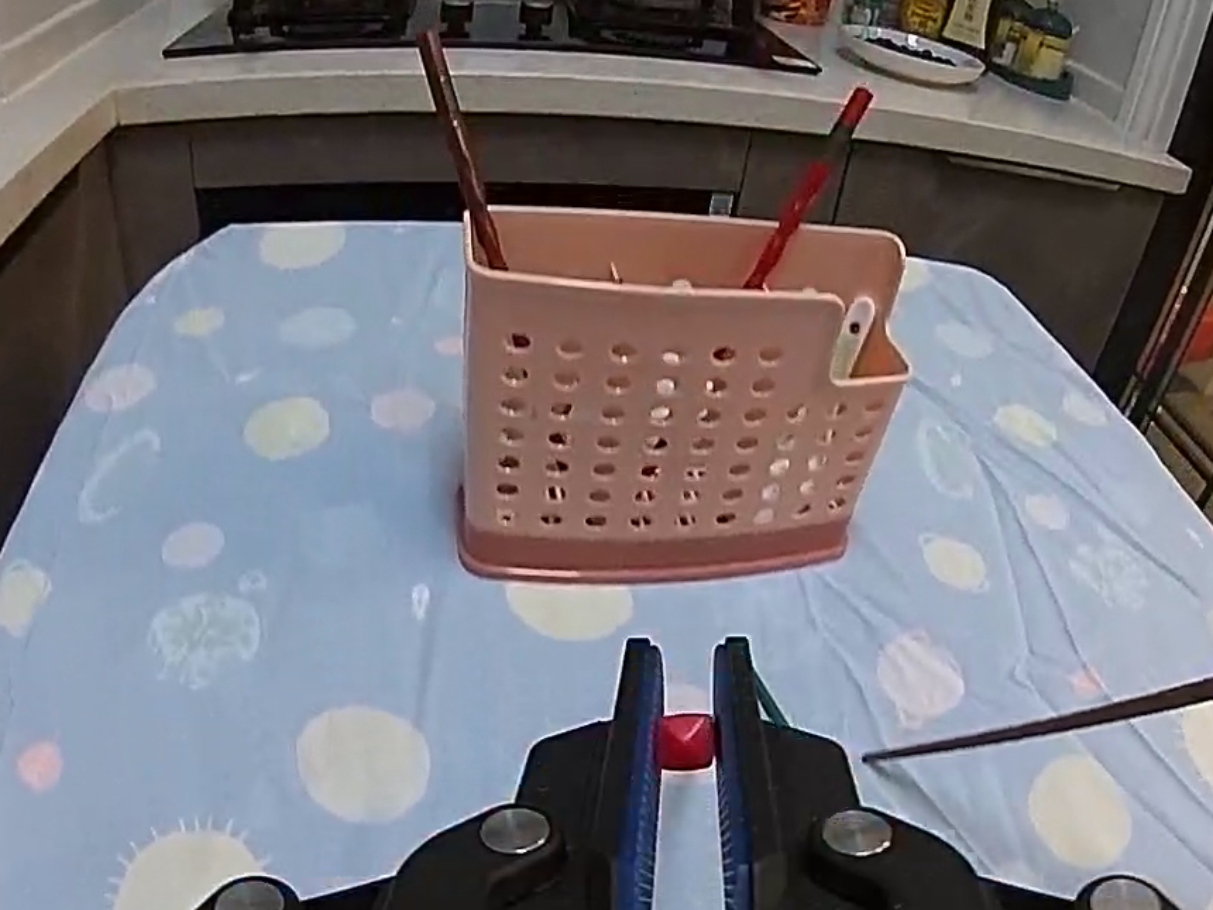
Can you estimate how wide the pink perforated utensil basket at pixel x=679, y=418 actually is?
Just about 17.9 cm.
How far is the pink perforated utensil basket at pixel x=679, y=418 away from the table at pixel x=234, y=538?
About 21.1 cm.
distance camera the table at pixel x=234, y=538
Around 35.7 cm.
